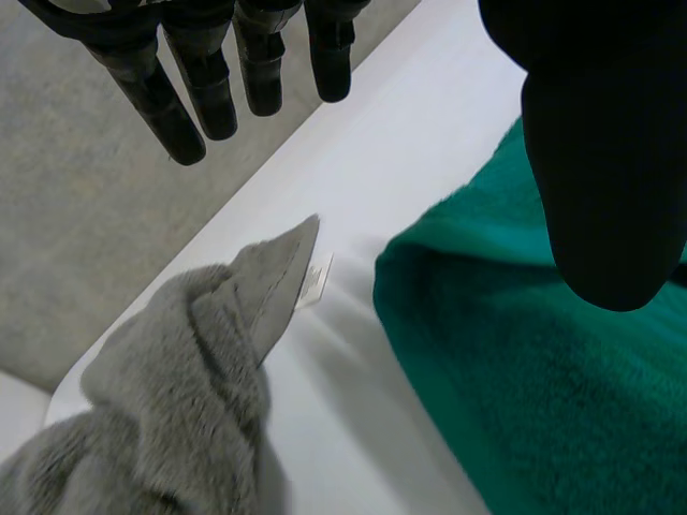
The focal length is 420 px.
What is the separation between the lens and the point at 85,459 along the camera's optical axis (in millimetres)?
173

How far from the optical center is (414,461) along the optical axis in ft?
0.53

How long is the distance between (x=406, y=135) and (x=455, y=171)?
10.3 centimetres

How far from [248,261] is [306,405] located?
0.533ft

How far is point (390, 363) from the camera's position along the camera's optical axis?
0.673ft

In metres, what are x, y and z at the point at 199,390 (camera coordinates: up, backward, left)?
(-0.059, -0.191, 0.066)

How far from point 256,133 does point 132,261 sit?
0.26 metres

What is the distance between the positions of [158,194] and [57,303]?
7.79 inches

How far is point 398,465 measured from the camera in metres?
0.17

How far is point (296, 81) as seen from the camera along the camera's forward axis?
63.3 centimetres

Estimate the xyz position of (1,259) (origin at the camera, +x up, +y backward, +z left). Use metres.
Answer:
(0.002, -0.522, 0.429)

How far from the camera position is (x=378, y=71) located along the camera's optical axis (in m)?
0.57

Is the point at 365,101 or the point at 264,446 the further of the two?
the point at 365,101

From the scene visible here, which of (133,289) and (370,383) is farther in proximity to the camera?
(133,289)

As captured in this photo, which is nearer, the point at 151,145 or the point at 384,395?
the point at 384,395

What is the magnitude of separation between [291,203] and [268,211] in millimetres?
40

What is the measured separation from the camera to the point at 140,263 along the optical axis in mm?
599

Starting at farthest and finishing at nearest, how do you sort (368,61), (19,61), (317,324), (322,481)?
(368,61) > (19,61) > (317,324) > (322,481)

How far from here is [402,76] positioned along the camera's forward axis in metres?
0.49

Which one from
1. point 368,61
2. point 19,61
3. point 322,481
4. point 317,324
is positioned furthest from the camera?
point 368,61

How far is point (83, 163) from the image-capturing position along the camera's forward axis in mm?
534

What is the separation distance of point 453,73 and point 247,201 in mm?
301

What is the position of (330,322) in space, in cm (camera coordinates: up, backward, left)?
(-3.7, -25.5, 0.9)
